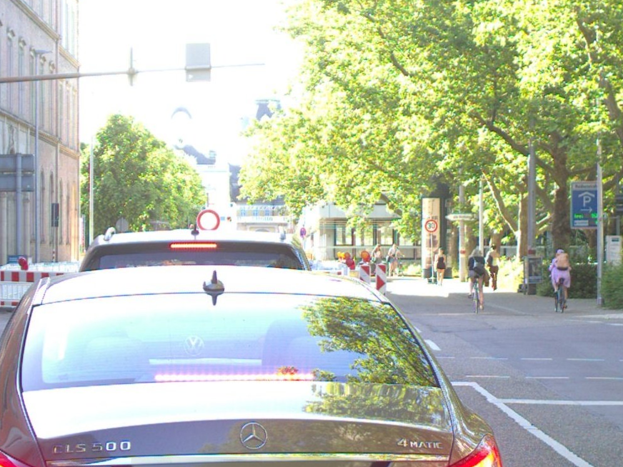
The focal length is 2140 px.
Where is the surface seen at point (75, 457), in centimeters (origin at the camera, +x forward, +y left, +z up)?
(615, 68, -64)

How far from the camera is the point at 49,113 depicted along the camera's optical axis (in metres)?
77.2

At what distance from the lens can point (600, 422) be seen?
62.9ft

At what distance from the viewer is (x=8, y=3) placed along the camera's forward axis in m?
66.0

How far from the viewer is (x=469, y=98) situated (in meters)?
68.7

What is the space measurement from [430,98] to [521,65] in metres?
8.49

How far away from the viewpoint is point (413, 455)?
20.5 ft

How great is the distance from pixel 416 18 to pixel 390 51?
59.2 inches

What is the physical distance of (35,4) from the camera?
73.1 meters

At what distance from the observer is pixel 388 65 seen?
72.3 metres

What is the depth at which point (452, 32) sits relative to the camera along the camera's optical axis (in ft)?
220

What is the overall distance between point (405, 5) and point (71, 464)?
66.4 metres

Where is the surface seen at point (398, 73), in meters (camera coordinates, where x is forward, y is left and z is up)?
(74.19, -3.00, 5.47)

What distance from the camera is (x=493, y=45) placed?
65980mm

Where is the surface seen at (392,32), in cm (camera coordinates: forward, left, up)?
(7391, -277, 690)
